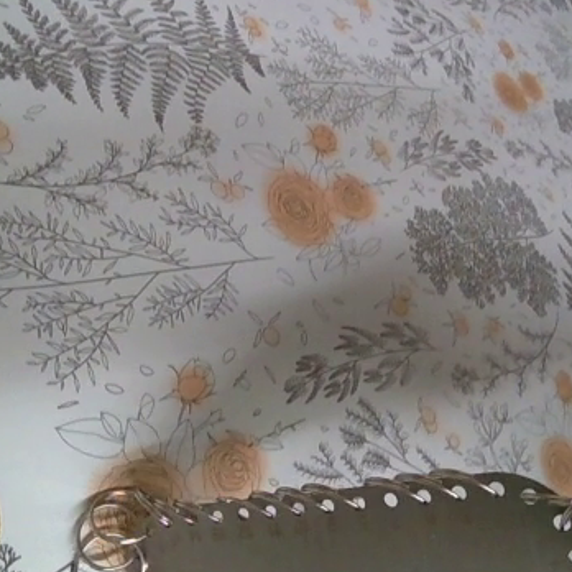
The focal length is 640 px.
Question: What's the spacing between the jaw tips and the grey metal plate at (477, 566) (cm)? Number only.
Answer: 9.6

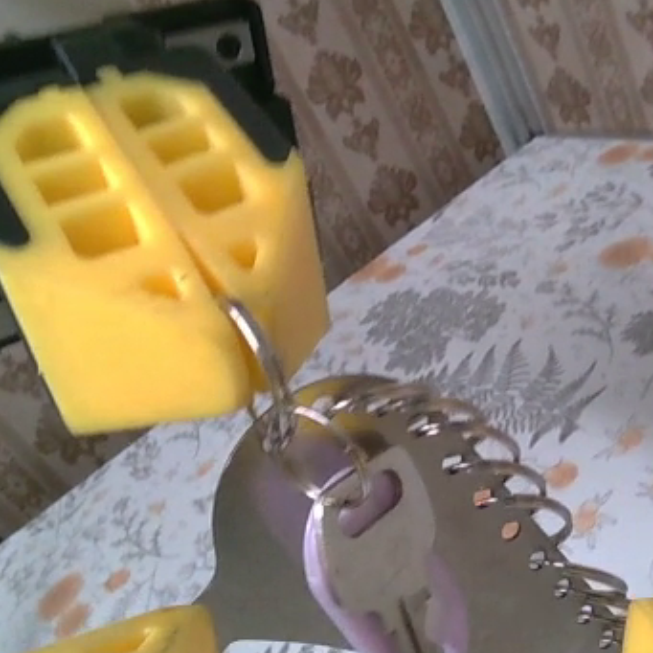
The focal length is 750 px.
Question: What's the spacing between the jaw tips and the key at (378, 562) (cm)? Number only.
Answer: 2.0

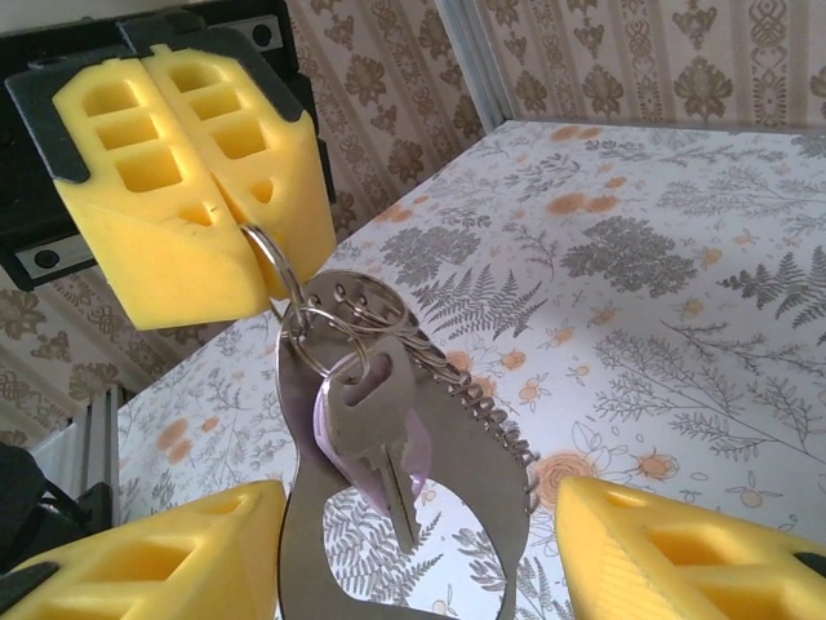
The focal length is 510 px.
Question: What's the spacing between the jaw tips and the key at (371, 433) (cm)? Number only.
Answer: 1.6

